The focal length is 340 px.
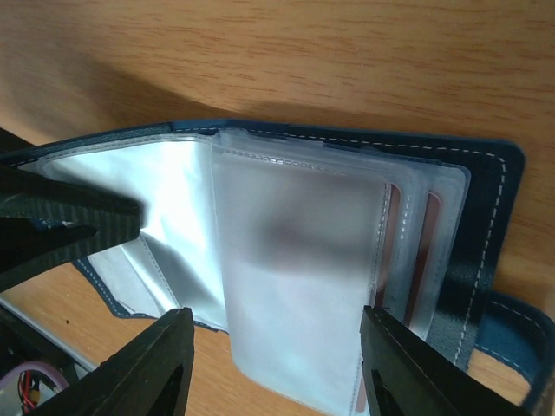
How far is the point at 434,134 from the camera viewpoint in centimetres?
8.4

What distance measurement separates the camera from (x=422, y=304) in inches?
3.67

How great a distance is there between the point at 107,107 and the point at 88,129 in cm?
2.1

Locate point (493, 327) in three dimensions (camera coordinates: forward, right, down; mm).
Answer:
(91, 59, 33)

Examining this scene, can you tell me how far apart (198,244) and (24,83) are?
0.123m

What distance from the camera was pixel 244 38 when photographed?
9.8 centimetres

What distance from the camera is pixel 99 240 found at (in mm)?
127

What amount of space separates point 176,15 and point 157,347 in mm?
96

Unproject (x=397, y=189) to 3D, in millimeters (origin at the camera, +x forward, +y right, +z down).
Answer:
(81, 29, -4)

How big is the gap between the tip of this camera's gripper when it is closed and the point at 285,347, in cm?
3.0

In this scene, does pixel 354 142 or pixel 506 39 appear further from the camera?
pixel 354 142

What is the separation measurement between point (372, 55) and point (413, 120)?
0.75 inches

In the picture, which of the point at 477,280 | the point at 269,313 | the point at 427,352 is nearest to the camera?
the point at 427,352

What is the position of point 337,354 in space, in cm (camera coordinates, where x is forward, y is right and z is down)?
(11.0, 2.0, 4.8)

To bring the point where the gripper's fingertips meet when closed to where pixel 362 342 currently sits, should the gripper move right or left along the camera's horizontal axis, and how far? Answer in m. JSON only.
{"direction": "right", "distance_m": 0.024}

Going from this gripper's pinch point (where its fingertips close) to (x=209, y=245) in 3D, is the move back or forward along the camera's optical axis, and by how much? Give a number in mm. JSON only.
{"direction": "forward", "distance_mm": 32}

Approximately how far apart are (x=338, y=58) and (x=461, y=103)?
32mm

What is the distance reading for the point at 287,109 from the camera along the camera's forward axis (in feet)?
0.331

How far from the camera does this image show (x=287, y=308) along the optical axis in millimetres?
112

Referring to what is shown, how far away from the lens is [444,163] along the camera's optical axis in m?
0.081

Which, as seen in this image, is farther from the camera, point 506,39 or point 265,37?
point 265,37

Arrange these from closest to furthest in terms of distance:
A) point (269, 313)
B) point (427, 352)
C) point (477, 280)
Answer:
point (427, 352) → point (477, 280) → point (269, 313)

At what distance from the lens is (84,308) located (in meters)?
0.242

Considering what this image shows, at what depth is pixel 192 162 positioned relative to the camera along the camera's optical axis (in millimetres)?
114

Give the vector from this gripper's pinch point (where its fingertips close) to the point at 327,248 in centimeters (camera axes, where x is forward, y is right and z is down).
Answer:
(0.1, 1.4, -2.2)

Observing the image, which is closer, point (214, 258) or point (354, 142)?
point (354, 142)

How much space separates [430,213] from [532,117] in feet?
0.096
